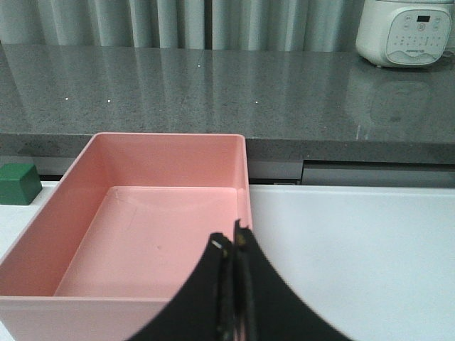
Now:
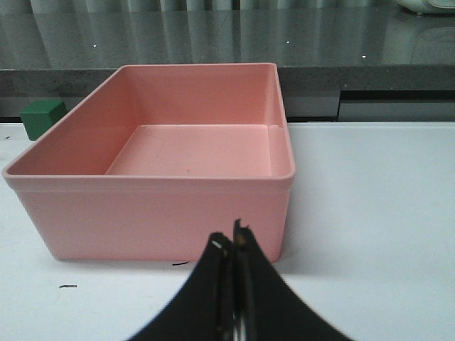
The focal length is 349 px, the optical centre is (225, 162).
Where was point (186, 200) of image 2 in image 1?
hidden
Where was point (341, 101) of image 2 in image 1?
[305, 166]
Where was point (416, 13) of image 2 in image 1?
[376, 66]
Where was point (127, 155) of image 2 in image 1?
[99, 226]
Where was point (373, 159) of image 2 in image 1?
[331, 233]
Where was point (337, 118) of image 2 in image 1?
[301, 181]
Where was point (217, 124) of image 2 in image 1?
[189, 187]
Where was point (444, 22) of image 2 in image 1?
[400, 79]
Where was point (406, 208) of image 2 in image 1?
[358, 292]
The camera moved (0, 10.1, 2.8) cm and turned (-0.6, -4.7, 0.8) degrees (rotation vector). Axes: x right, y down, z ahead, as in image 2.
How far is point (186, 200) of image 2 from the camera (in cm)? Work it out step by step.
In image 1: hidden, so can't triangulate
Estimated depth ≈ 28.4 cm
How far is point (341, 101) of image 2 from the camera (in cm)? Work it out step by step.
In image 1: (305, 166)
Lens distortion: small
With the camera's turn undone = (305, 166) rotated by (0.6, 4.7, -0.8) degrees = (336, 161)
Shift in y = 161 - 101 = 60 px
Pixels from centre = 161 - 162 = -1 px
Depth = (focal length × move down - pixels from centre × move ahead) / shift = (349 × 10.1 - (-1) × 2.8) / 60 = (3524.9 - (-2.8)) / 60 = 3527.7 / 60 = 58.8 cm
